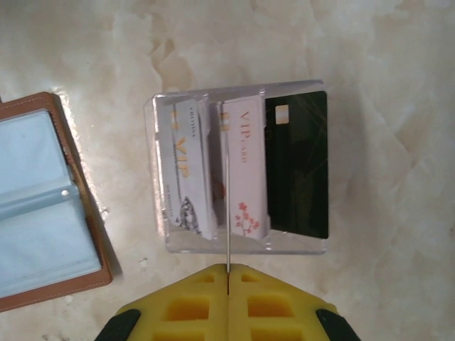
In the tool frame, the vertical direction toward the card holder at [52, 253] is down.
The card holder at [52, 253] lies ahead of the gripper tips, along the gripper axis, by 0.099 meters.
